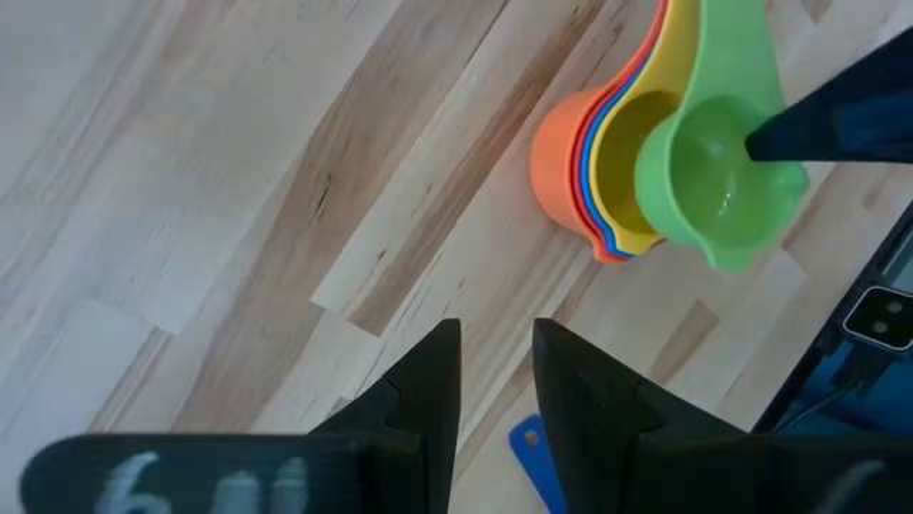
How far must the end effector move forward until its tips are level with the yellow measuring cup?
=> Roughly 12.6 cm
Is the yellow measuring cup left or right of the robot hand?
=> Right
In the eye-in-hand camera, how far vertically is the yellow measuring cup from the gripper's approach line?
=> Up by 5.3 cm
